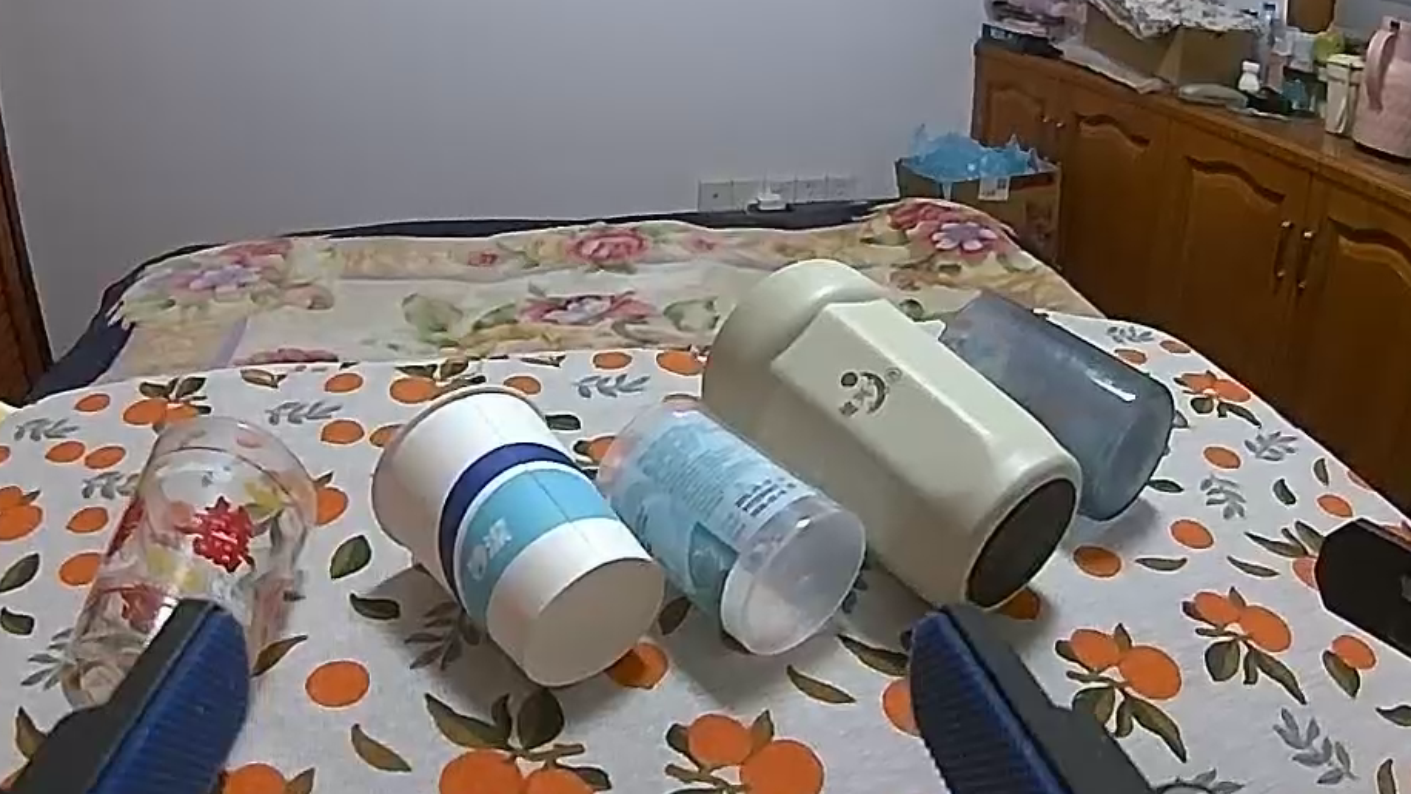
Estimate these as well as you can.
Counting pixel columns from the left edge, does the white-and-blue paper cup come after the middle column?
No
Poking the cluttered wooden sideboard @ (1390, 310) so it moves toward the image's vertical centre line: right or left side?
Right
